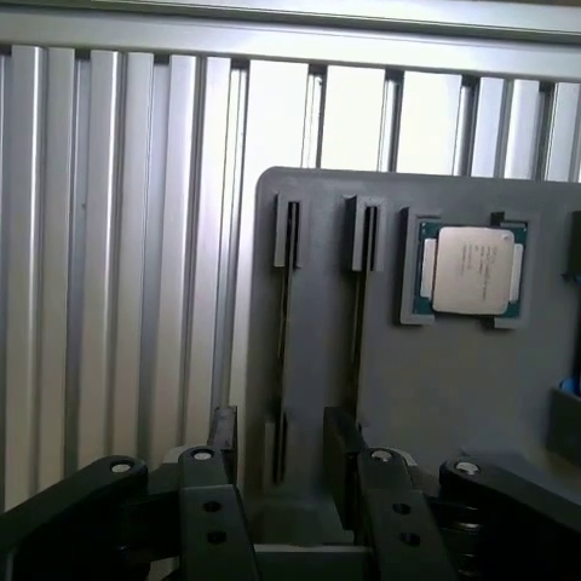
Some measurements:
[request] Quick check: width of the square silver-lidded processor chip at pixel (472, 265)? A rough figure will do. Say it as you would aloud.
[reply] Four centimetres
